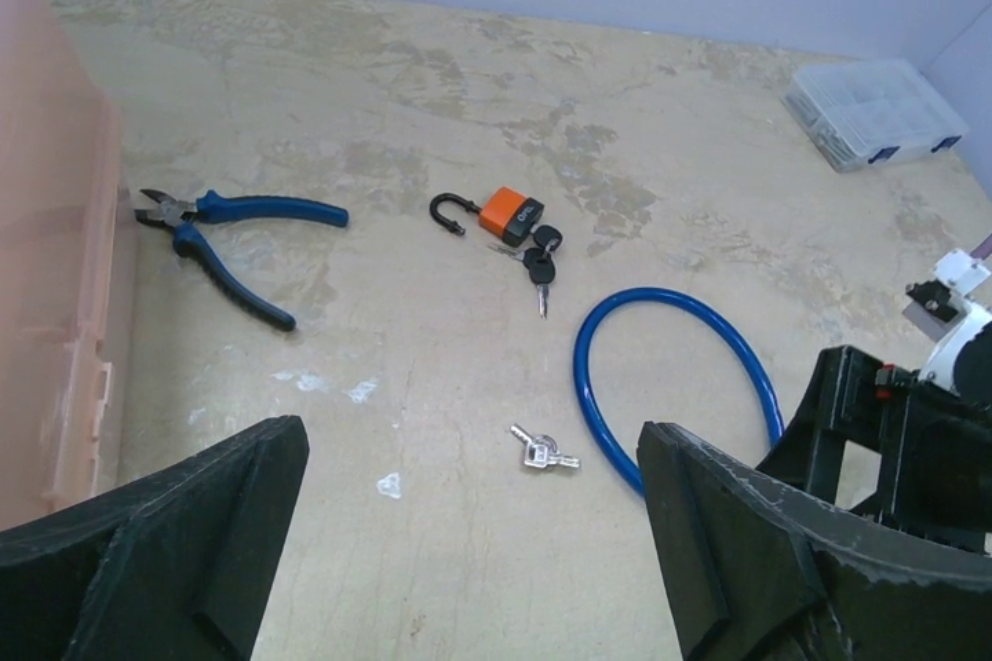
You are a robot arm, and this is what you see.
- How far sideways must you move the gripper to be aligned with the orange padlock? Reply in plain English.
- My estimate is 0.6 inches right.
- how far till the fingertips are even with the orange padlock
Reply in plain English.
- That'd be 13.0 inches.
